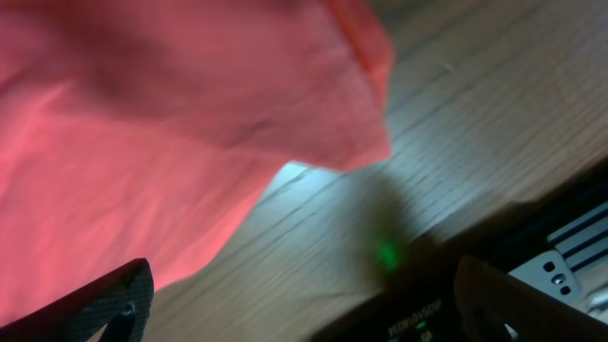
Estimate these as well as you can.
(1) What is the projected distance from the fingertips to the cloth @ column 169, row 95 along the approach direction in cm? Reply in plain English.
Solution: The cloth lies ahead of the gripper tips, along the gripper axis, by 7.4 centimetres.
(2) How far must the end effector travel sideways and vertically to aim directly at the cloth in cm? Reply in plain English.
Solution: For the TCP to aim directly at the cloth, the required in-plane correction is 6.3 centimetres to the left and 4.3 centimetres up.
